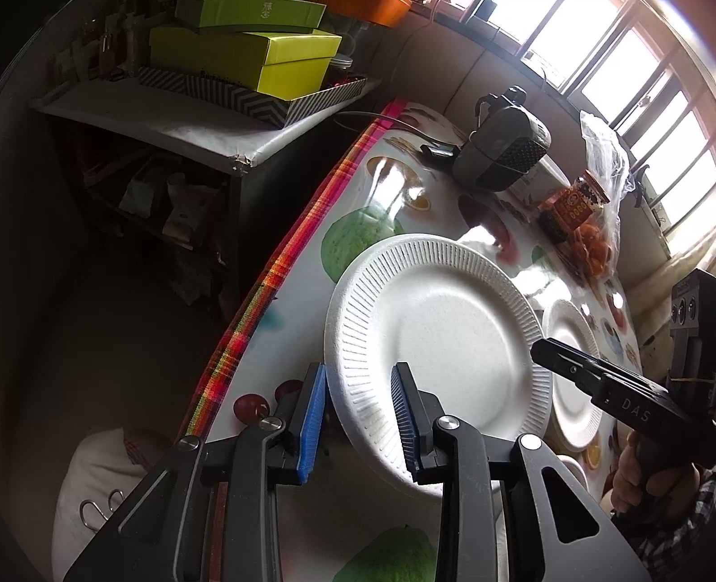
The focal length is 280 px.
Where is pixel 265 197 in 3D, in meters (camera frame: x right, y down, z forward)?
(-0.128, -0.130, 0.355)

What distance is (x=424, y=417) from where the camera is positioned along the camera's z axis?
8.0 cm

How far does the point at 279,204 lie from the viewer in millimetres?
417

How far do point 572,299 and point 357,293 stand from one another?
0.36m

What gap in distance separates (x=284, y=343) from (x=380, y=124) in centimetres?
32.6

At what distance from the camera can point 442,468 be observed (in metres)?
0.06

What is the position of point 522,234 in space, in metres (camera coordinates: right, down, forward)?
(0.230, -0.081, 0.332)

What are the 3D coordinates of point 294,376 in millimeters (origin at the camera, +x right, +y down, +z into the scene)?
(-36, 47, 146)

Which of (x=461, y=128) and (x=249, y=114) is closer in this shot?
(x=249, y=114)

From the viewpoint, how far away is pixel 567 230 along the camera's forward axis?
1.178ft

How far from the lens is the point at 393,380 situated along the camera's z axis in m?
0.11

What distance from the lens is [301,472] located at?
6.4 centimetres

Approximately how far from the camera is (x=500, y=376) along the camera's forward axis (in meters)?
0.17

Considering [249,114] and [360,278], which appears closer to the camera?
[360,278]

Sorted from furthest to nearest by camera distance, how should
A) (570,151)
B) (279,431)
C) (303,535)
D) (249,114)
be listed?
(570,151), (249,114), (303,535), (279,431)

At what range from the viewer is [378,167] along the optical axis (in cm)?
26.8

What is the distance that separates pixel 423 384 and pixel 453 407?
2.5 cm

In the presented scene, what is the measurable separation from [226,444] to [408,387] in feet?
0.22

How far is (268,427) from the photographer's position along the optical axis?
0.07 m

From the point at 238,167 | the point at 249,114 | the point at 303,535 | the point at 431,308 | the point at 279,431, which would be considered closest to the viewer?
the point at 279,431

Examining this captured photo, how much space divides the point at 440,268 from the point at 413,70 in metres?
0.54

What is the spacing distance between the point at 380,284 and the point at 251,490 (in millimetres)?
126
